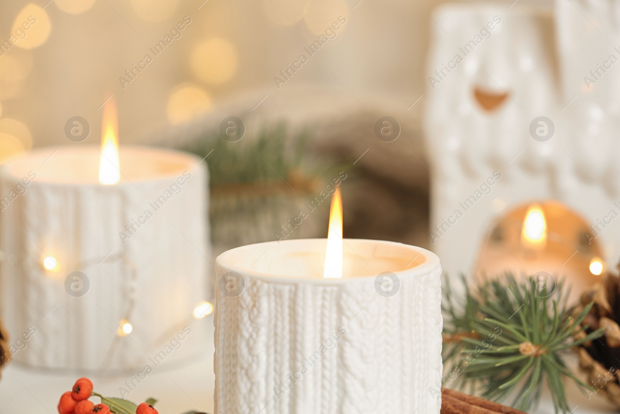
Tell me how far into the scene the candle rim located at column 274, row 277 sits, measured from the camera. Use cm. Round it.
About 35 centimeters from the camera.
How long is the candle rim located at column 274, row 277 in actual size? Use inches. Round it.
Looks like 3 inches.
